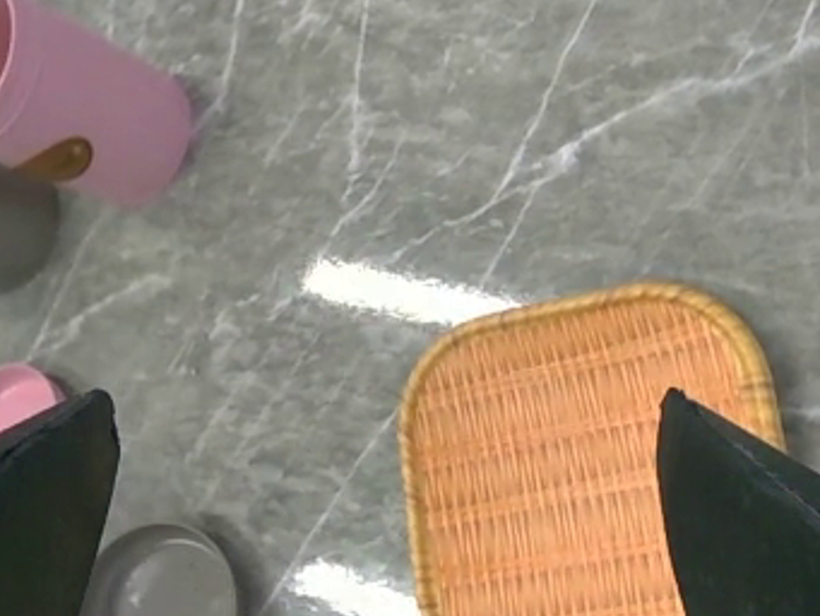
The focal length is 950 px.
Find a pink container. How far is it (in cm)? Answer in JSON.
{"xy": [3, 80], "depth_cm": 54.0}
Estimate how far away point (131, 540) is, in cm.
60.4
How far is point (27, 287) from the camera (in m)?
0.724
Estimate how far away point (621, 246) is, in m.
0.516
